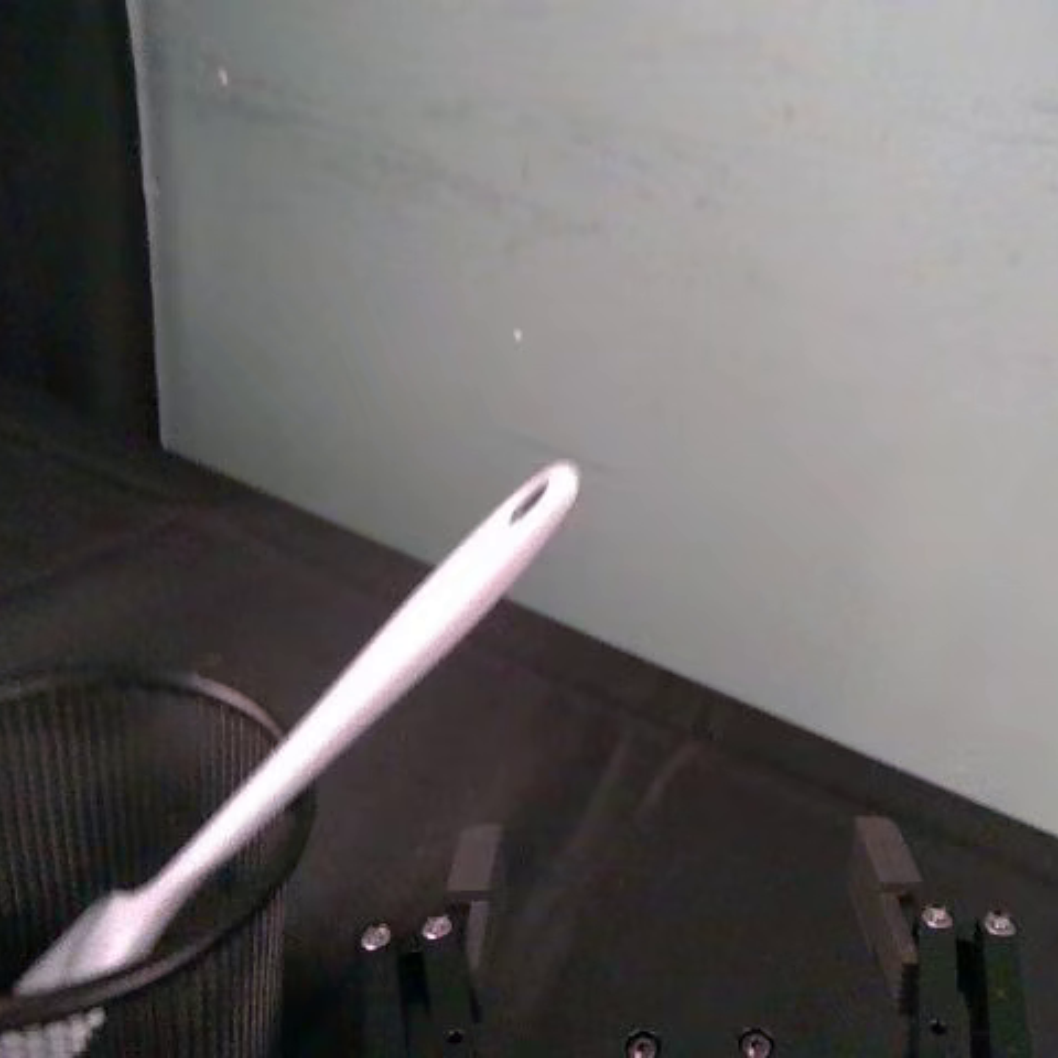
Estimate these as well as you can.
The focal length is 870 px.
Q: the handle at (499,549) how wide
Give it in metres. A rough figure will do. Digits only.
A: 0.01
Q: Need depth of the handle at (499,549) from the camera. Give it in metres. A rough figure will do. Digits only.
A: 0.16
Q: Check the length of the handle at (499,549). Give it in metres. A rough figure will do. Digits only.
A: 0.12
